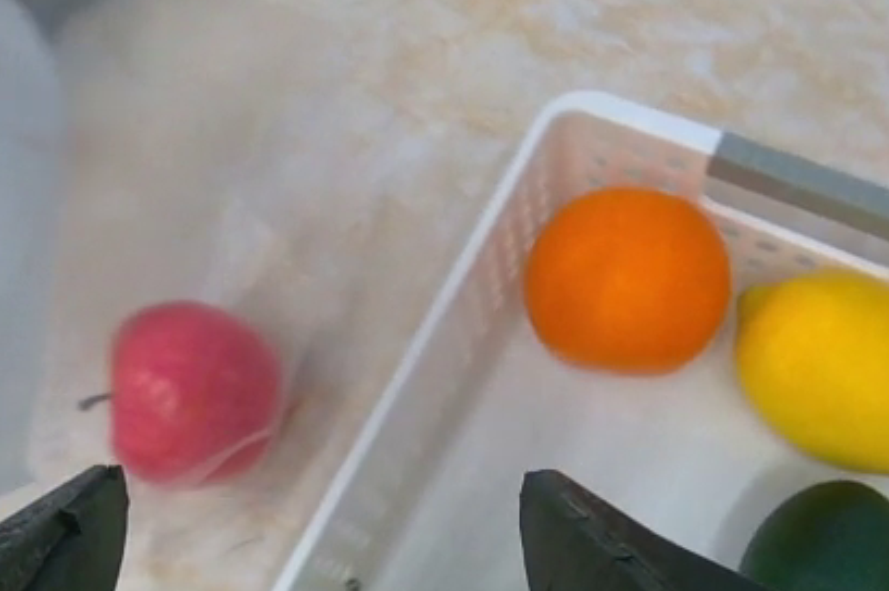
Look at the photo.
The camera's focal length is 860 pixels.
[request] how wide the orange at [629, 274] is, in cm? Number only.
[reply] 7.4
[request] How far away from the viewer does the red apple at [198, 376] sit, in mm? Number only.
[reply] 342
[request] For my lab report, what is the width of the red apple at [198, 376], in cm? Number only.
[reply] 7.3
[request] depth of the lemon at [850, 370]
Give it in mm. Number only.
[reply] 294
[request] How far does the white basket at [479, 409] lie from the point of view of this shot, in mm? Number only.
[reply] 381
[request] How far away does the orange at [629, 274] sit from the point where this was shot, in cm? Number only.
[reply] 30.9
